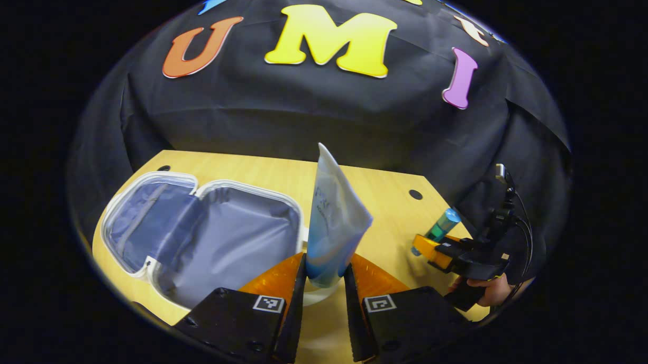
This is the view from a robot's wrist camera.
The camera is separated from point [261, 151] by 0.479m.
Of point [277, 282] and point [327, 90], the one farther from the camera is point [327, 90].
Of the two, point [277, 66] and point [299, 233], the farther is point [277, 66].
